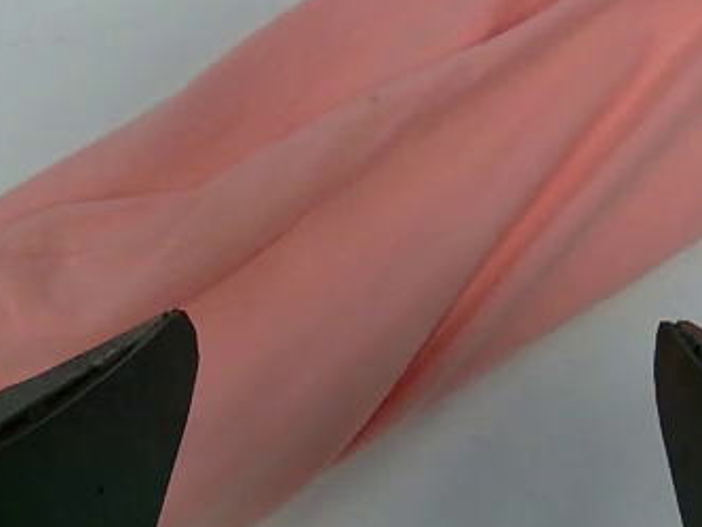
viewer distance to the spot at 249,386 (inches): 10.6
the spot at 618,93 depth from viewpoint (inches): 11.9
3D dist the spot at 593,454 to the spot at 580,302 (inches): 2.2
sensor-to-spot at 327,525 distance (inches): 11.0
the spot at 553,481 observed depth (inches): 11.3
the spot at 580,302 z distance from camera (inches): 11.4
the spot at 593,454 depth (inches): 11.5
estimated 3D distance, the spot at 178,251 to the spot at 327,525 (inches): 4.0
